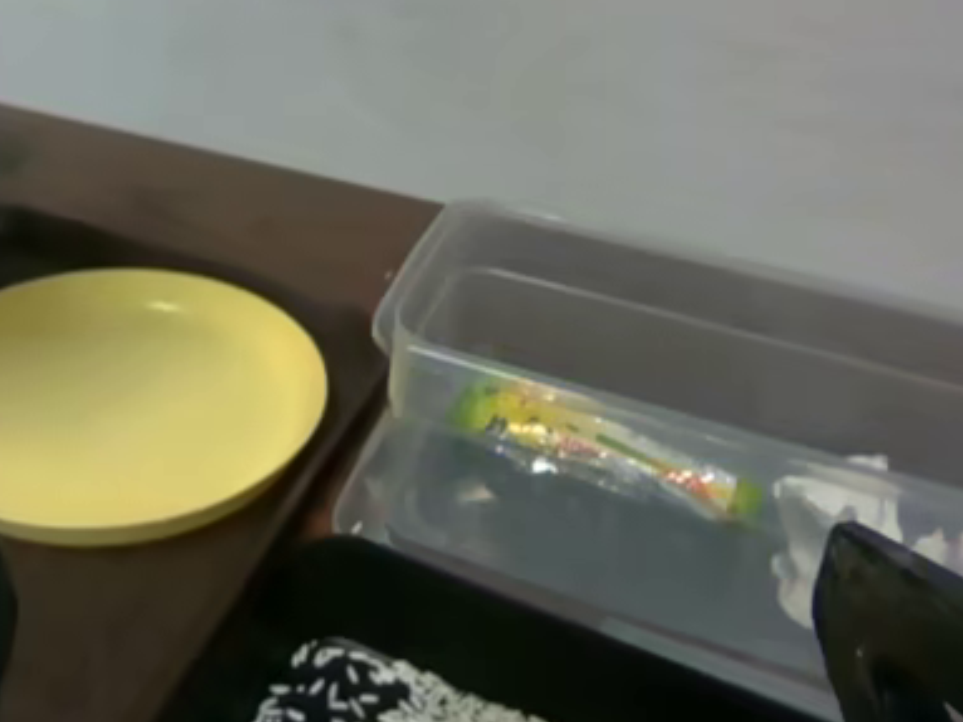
Determine the left-right offset of the black tray near column 345, row 592 from the fingertips. Answer in centimetres.
1.9 centimeters to the left
Tell me if the yellow plate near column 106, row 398 is further right than the fingers. (Y/N)
N
From the fingertips, how far forward (along the gripper axis) is the yellow plate (centimetres)?
About 25.0 centimeters
